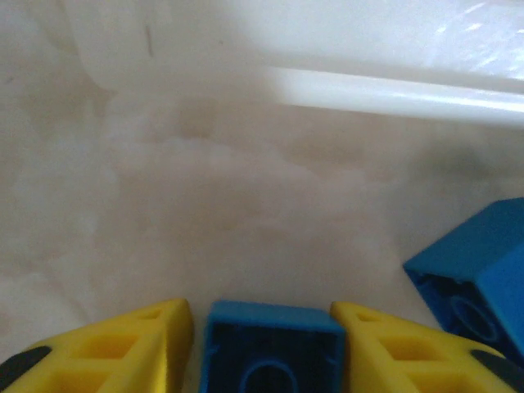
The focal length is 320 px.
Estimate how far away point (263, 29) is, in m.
0.105
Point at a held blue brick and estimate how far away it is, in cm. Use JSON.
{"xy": [273, 352], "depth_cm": 8.8}
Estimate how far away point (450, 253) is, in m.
0.086
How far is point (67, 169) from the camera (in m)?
0.098
